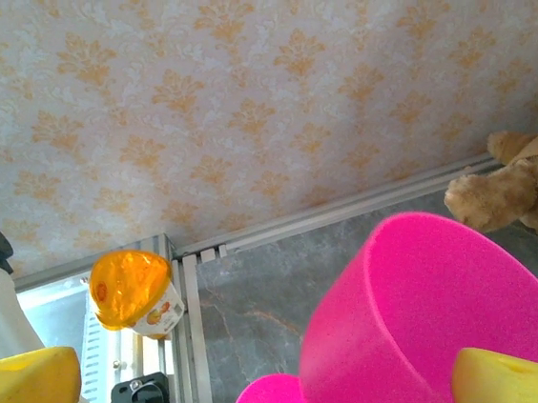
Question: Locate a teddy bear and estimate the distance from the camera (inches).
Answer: x=518, y=186, 16.3 inches

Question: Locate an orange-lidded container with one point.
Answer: x=134, y=291

